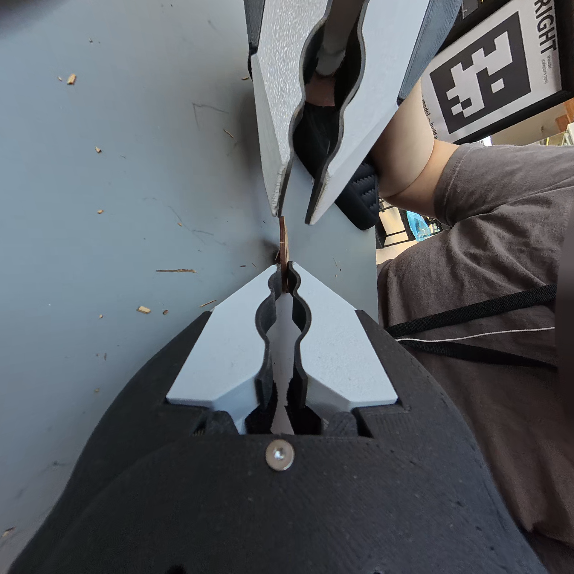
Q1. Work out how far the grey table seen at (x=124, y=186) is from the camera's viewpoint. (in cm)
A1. 9.9cm or so.

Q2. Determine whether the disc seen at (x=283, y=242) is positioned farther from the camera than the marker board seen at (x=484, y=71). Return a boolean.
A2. false

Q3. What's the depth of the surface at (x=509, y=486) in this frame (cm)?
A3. Looks like 20.4cm.

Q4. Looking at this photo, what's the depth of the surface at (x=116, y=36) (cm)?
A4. It's roughly 10.5cm from the lens.

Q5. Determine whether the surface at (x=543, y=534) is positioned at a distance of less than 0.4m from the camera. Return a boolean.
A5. true

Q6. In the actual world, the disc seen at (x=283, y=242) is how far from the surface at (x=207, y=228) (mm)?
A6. Close to 42mm.

